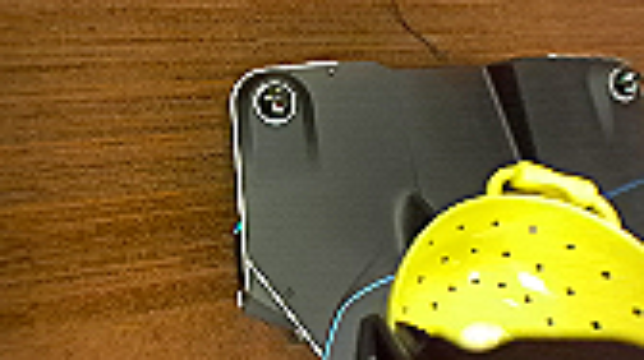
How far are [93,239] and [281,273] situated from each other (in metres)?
0.445

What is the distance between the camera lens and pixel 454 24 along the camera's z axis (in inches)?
32.80

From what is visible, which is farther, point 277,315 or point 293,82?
point 293,82

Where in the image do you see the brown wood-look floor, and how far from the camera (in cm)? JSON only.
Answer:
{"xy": [116, 193], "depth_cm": 66.3}

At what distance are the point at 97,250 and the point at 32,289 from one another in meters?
0.123

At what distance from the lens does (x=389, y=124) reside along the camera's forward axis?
1.559 ft

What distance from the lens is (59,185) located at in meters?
0.647

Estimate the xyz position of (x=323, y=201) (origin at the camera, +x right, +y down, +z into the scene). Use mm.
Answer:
(3, 26, 439)

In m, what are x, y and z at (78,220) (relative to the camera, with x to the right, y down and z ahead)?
(-0.453, 0.075, 0.648)

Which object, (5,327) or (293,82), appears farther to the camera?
(5,327)

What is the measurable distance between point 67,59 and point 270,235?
1.903ft

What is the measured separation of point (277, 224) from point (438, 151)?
0.264 metres

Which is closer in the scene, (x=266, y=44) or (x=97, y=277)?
(x=97, y=277)

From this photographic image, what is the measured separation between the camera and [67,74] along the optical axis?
66.8 centimetres

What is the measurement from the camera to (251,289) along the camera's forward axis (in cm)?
41.3

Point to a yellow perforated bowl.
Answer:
(523,277)

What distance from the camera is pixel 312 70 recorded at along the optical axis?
1.542 feet

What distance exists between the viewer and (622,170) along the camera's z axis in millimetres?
527

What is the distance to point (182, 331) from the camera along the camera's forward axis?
660 millimetres
